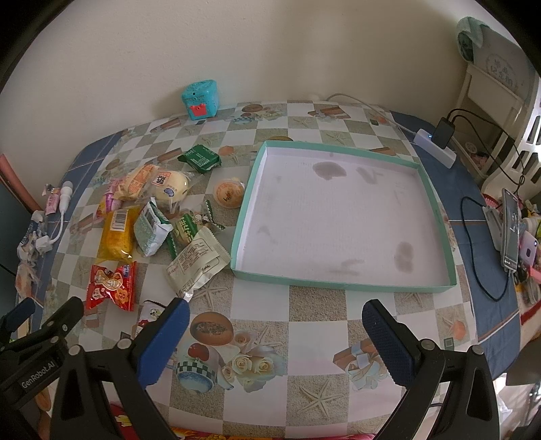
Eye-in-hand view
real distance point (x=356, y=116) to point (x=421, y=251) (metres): 0.43
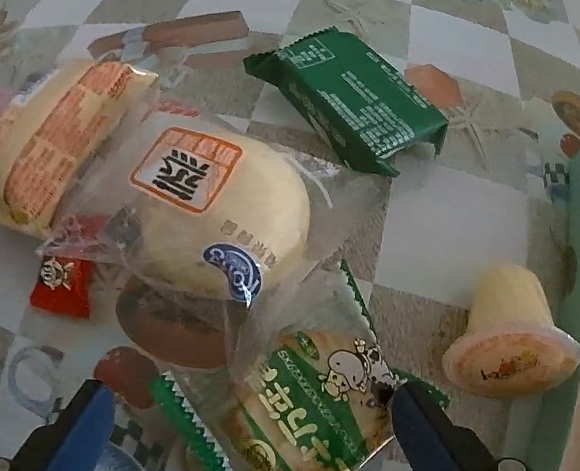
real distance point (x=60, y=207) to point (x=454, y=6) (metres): 0.26
